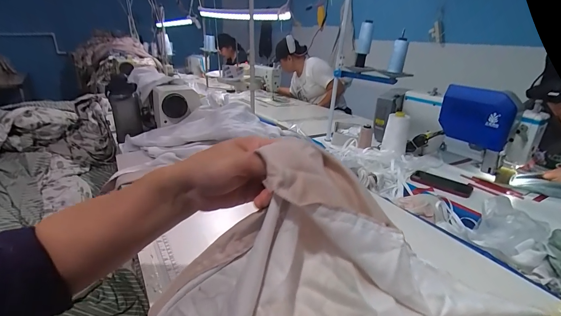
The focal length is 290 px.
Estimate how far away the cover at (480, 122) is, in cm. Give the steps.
Edge pixels: (441, 105), (514, 124)
Physical size ≈ 22.9 cm
Size in pixels = sqrt((514 - 441)^2 + (124 - 105)^2) = 75 px
Depth = focal length * physical size / size in pixels = 290 * 22.9 / 75 = 88.5 cm
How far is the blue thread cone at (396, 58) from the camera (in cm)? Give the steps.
Edge pixels: (402, 37), (394, 73)
Physical size ≈ 11.7 cm
Size in pixels = sqrt((402 - 394)^2 + (73 - 37)^2) = 37 px
Depth = focal length * physical size / size in pixels = 290 * 11.7 / 37 = 91.7 cm
